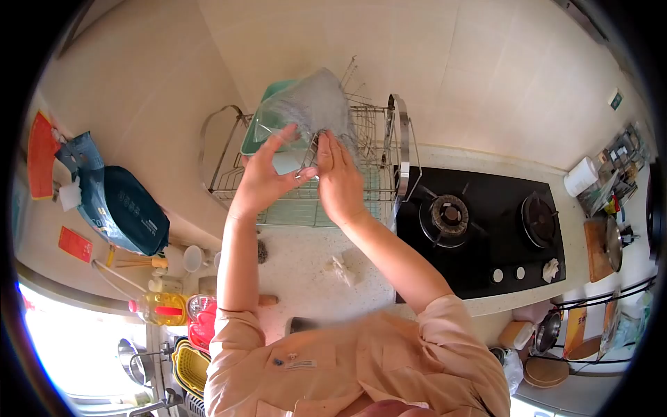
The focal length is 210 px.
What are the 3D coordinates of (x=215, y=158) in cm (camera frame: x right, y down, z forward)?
(-28.6, -12.7, 42.9)

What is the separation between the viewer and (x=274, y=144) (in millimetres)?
263

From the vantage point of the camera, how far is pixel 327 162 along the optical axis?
28.5 centimetres

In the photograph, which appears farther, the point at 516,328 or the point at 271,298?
the point at 516,328

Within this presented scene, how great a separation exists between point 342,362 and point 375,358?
4.7cm

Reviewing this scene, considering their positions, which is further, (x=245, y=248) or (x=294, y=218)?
(x=294, y=218)

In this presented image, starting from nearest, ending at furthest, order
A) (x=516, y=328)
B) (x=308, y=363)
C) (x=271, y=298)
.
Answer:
(x=308, y=363) < (x=271, y=298) < (x=516, y=328)

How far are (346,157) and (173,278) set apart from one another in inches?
31.21

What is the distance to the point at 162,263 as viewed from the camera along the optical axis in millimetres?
450

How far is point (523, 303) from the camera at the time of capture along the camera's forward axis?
19.68 inches

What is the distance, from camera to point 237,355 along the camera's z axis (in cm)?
21.5

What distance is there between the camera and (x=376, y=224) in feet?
1.027

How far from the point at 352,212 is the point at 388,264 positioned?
0.317 feet

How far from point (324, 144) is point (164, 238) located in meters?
0.360

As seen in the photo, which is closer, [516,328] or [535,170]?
[535,170]

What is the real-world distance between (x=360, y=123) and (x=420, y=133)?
0.341 metres

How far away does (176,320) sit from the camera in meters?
0.451

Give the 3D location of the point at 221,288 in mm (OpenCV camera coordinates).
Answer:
(-184, 120, 287)

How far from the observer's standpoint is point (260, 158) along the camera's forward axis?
0.253 m

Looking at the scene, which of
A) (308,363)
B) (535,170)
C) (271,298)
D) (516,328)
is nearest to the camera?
(308,363)

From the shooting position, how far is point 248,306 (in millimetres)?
309

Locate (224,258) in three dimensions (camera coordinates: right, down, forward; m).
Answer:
(-0.164, 0.067, 0.275)

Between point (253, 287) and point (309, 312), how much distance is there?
1.010ft
